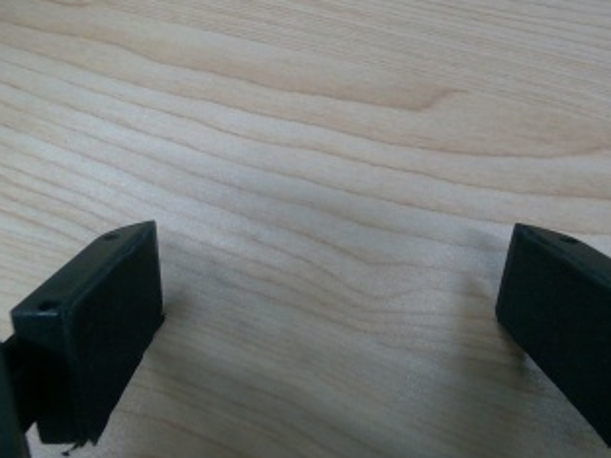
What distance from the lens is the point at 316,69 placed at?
0.14 meters

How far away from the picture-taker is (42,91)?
13.2 cm

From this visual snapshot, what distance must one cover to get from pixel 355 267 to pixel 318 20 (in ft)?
0.31

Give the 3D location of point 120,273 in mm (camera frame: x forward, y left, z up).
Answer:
(71, 32, -8)

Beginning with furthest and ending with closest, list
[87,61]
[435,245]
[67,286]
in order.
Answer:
[87,61] → [435,245] → [67,286]

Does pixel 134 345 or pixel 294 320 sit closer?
pixel 134 345

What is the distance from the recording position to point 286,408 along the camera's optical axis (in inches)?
3.60

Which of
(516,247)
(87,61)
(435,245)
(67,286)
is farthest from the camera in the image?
(87,61)

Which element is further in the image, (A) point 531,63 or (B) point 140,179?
(A) point 531,63

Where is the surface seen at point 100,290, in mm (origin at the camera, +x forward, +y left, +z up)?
(65, 32, -10)

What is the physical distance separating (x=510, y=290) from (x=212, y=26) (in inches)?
5.00

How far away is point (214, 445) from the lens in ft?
0.29

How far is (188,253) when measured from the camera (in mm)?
108

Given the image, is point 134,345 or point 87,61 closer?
point 134,345

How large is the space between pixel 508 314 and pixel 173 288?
0.08 m

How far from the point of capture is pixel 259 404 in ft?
0.30

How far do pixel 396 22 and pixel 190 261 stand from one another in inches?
4.36

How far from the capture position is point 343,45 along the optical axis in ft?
0.47

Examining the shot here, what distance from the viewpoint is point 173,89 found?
0.13 meters

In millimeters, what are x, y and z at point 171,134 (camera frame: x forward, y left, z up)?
(125, 40, 28)

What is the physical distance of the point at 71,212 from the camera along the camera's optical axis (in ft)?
0.37

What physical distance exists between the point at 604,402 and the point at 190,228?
9.2 centimetres

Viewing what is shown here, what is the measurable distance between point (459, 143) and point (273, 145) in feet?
0.18
